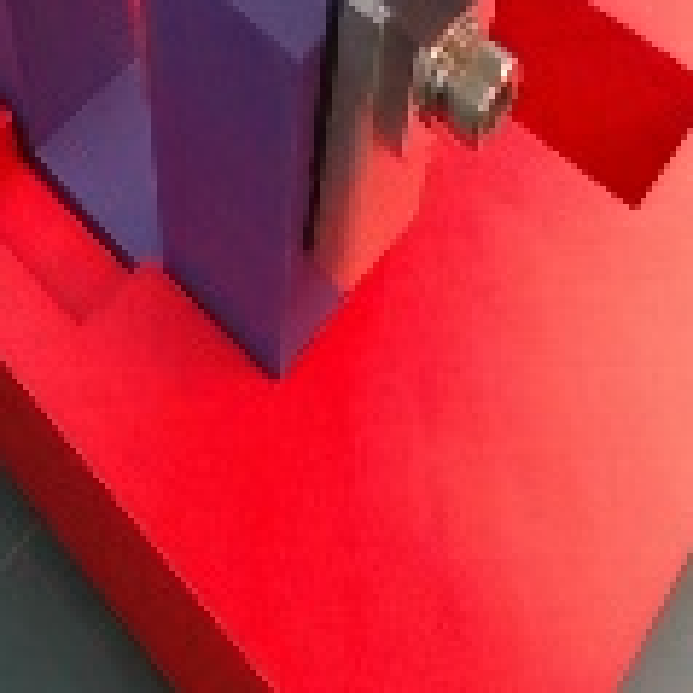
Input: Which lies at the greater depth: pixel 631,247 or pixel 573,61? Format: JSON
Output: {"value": "pixel 573,61"}
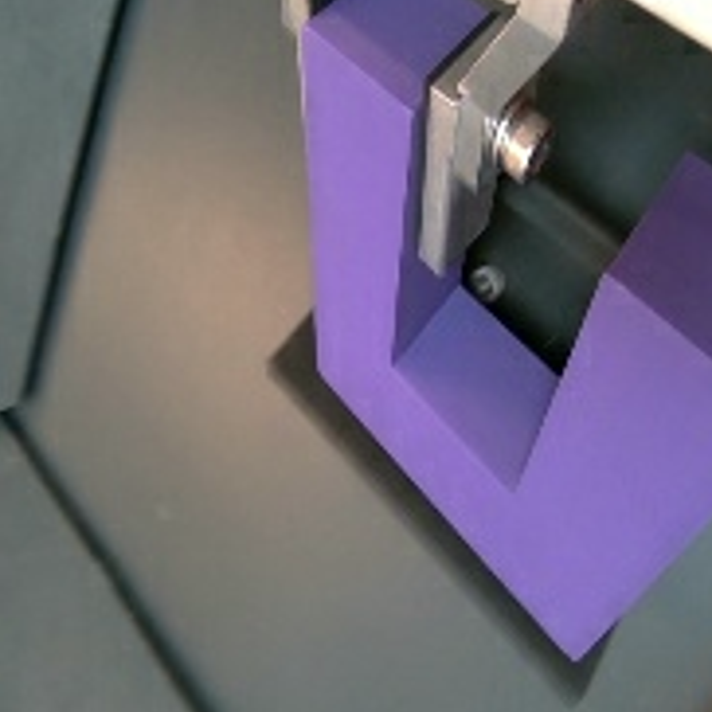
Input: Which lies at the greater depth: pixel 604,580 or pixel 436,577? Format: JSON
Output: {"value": "pixel 436,577"}
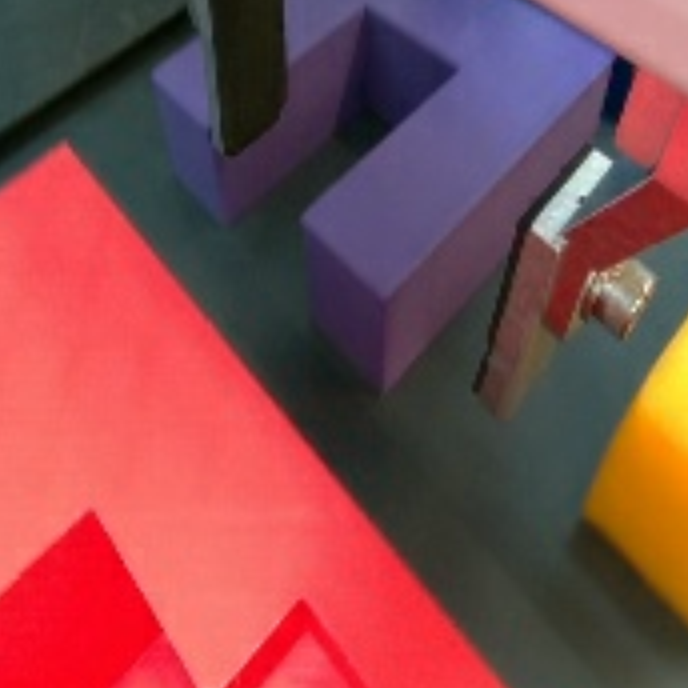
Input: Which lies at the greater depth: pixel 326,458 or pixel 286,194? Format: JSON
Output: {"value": "pixel 286,194"}
